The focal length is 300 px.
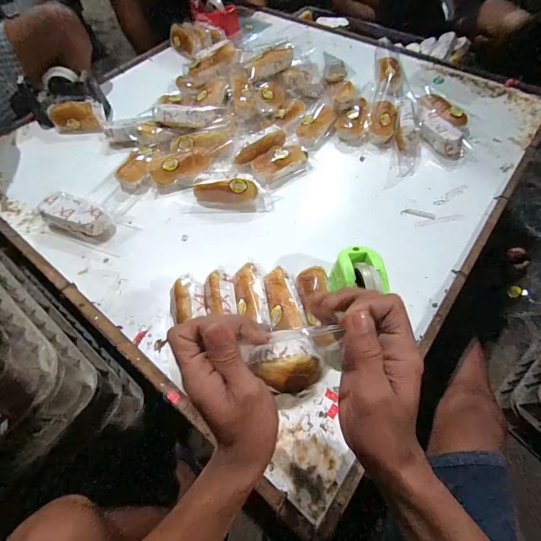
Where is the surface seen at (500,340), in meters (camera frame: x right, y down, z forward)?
(0.589, 0.179, 0.761)

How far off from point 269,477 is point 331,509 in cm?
8.6

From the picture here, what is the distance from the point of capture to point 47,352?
35.8 cm

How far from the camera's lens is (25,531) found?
27.9 cm

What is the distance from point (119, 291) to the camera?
56.1 centimetres

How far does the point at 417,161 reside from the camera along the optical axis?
72.5 centimetres

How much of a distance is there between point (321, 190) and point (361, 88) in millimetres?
394

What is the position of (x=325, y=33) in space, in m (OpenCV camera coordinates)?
(0.197, -0.858, 1.074)

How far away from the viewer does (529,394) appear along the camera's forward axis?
0.589 meters

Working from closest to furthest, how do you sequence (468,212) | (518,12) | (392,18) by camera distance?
(468,212), (518,12), (392,18)

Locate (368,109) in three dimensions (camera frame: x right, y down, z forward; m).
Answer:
(0.261, -0.430, 0.794)

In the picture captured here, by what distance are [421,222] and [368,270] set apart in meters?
0.285

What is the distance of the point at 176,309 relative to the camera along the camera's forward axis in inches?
18.66

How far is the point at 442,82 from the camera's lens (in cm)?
89.8

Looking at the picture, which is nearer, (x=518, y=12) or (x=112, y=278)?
(x=112, y=278)

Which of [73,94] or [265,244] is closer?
[265,244]

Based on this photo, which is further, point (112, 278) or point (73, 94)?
point (73, 94)

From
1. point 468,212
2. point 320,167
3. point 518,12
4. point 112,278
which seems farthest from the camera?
point 518,12

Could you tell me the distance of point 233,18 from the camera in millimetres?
1041

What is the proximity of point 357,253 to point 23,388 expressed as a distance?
1.509ft

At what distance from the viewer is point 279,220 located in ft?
2.112

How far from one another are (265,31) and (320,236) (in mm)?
973

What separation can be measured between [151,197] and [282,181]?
1.012 ft
